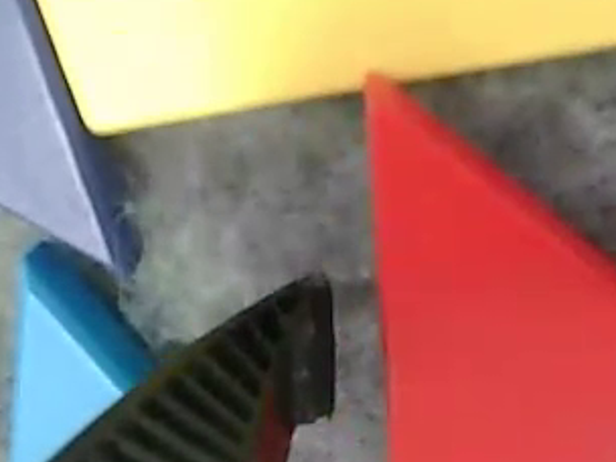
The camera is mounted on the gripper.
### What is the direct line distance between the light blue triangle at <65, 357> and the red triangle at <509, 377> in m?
0.062m

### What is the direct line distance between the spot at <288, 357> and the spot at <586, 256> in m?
0.041m

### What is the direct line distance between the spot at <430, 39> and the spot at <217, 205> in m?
0.040m

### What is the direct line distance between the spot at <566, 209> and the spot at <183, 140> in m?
0.053m

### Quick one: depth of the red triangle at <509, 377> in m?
0.126m

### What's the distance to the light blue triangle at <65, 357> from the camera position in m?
0.134m

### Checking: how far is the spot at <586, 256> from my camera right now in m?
0.118m

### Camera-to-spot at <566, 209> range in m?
0.123m

